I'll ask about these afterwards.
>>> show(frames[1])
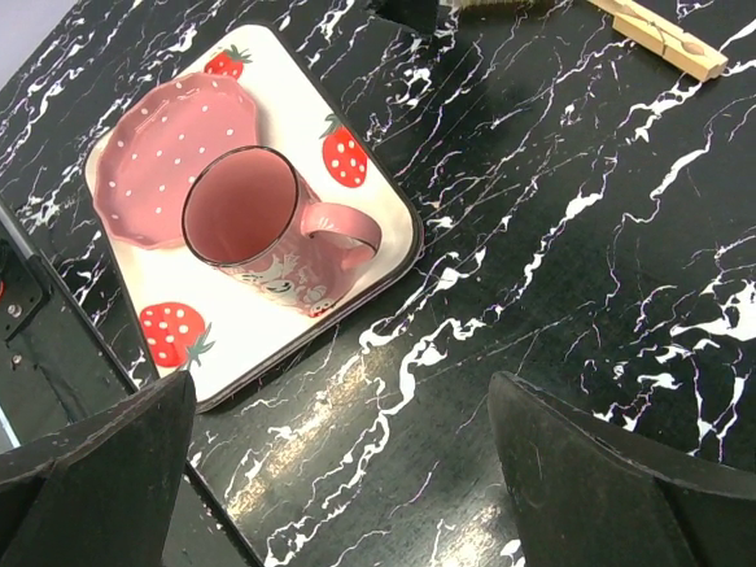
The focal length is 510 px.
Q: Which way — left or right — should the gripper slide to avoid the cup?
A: right
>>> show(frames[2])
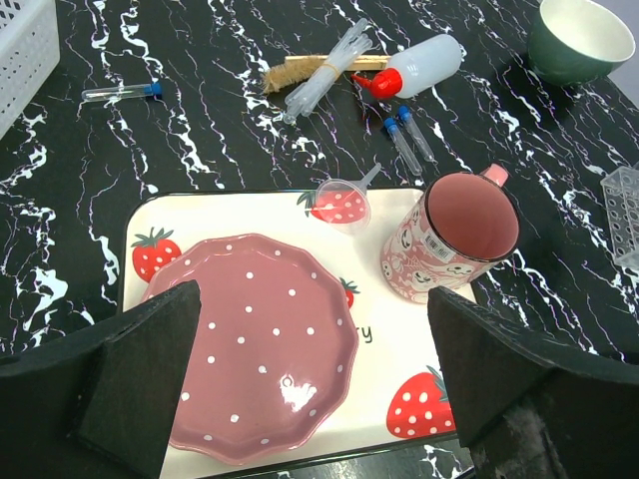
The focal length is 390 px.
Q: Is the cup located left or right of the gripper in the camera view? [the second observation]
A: right
